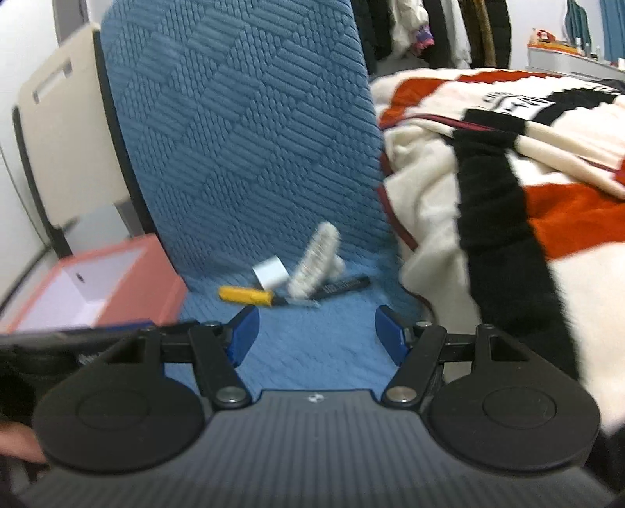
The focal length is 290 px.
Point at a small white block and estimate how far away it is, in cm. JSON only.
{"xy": [270, 272], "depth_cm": 41.7}
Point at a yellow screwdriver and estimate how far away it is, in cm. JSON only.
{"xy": [229, 293], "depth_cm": 41.4}
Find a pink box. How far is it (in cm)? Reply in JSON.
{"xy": [129, 281], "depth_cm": 31.6}
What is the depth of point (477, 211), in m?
0.21
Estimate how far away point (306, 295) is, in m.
0.39
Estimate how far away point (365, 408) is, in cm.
5.2
